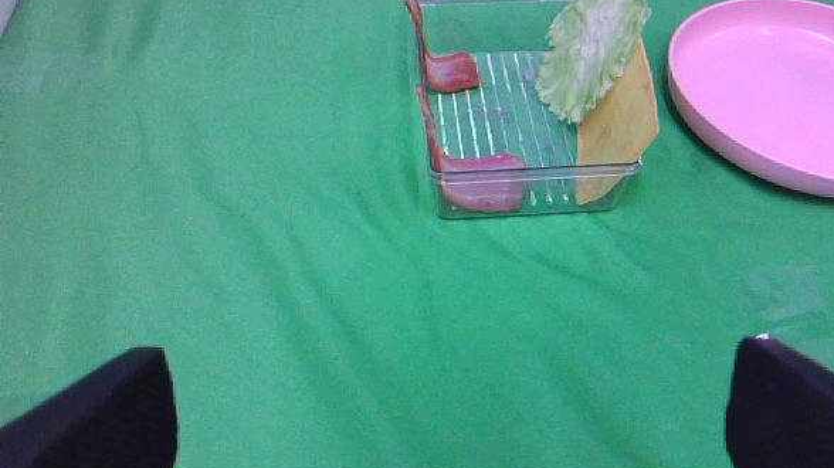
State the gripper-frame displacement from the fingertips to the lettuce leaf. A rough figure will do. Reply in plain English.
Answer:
Approximately 0.11 metres to the right, 0.01 metres up and 0.42 metres forward.
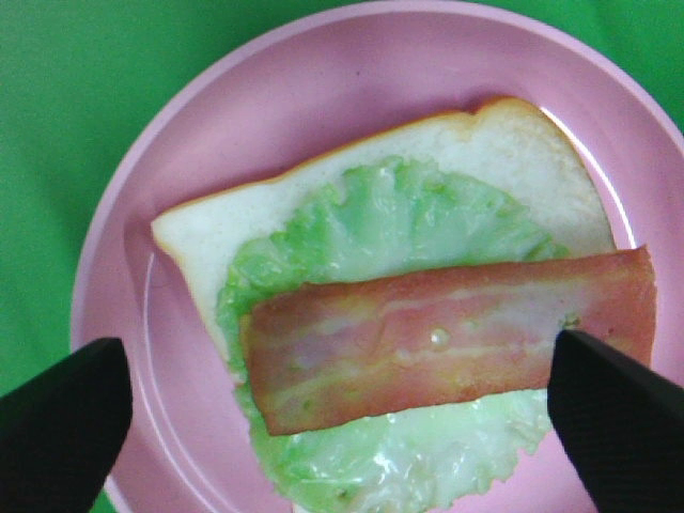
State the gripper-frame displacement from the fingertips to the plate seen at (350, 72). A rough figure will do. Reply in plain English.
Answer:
Approximately 0.00 metres to the right, 0.06 metres up and 0.08 metres forward.
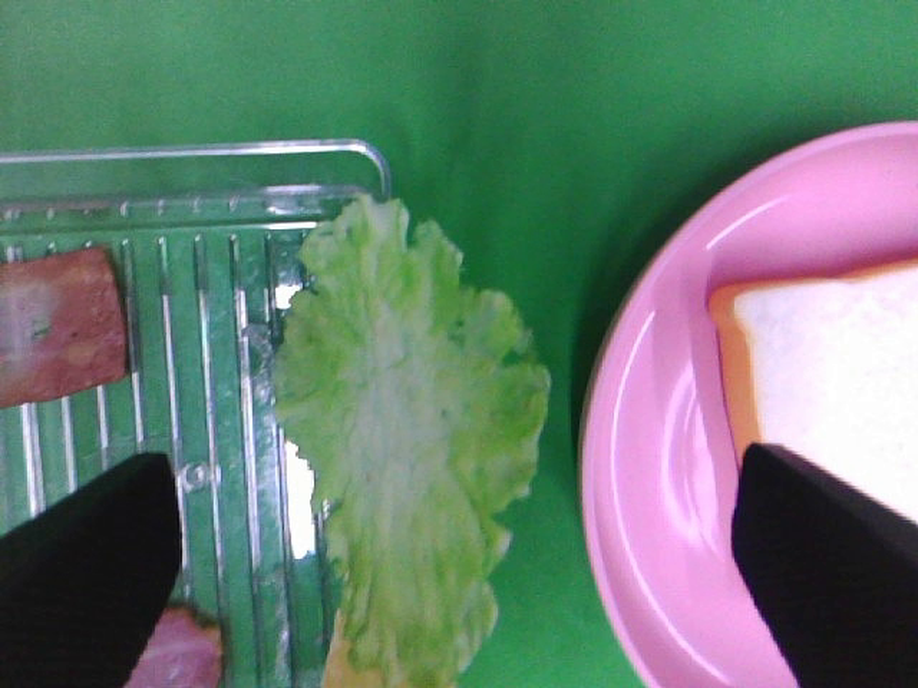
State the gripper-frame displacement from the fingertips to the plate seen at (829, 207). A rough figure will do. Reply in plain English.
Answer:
Approximately 0.12 metres to the right, 0.02 metres up and 0.13 metres forward.
